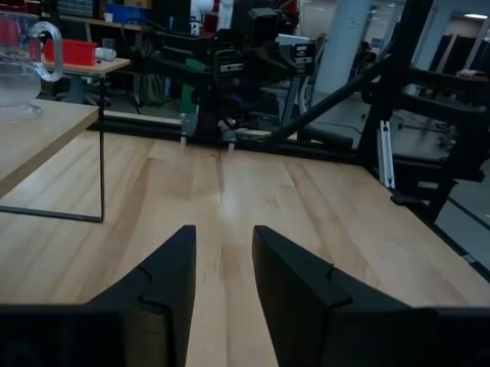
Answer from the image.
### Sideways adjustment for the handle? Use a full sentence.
The lateral shift required before the jaws line up with the handle is 13.9 centimetres left.

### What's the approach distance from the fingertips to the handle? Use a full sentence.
The handle lies ahead of the gripper tips, along the gripper axis, by 19.8 centimetres.

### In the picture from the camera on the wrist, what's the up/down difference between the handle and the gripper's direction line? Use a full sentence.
In the gripper's frame, the handle sits relative to its pointing line, up or down, at 8.6 centimetres up.

